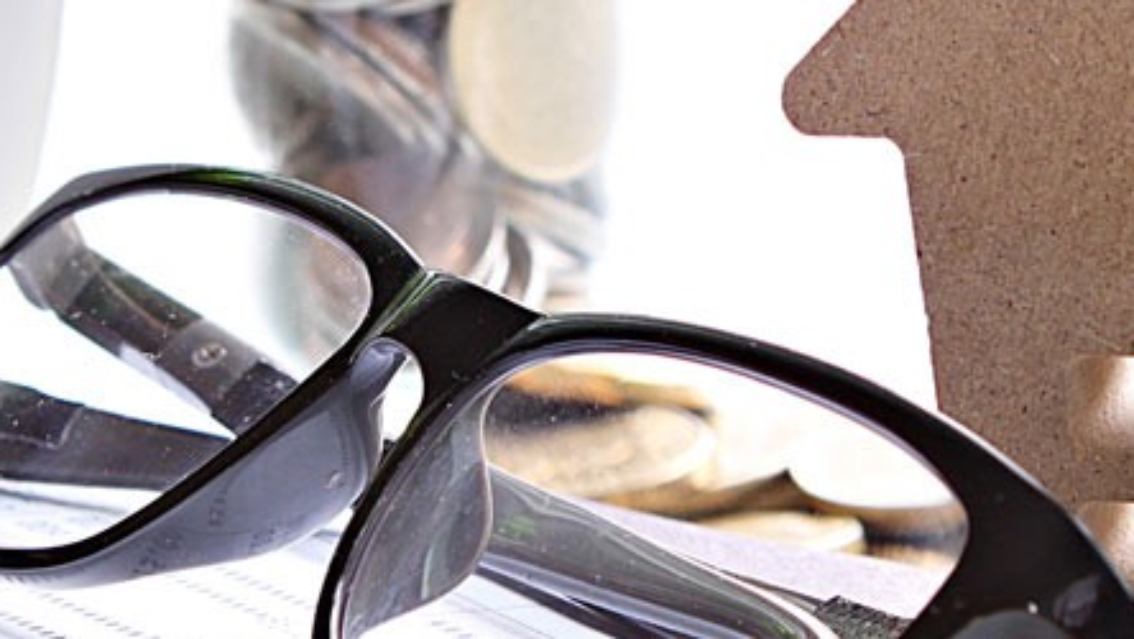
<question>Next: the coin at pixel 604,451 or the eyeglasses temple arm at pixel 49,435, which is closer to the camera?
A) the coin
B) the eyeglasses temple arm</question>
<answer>A</answer>
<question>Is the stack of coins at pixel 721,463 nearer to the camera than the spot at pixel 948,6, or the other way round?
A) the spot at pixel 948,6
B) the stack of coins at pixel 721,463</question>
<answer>A</answer>
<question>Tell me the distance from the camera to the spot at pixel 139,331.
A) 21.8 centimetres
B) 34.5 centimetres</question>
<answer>B</answer>
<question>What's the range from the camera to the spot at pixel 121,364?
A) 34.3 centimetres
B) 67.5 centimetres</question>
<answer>A</answer>
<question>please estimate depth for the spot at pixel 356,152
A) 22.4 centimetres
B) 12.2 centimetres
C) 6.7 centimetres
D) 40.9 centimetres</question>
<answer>D</answer>
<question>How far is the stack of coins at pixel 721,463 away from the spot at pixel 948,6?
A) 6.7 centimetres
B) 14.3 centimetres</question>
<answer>A</answer>
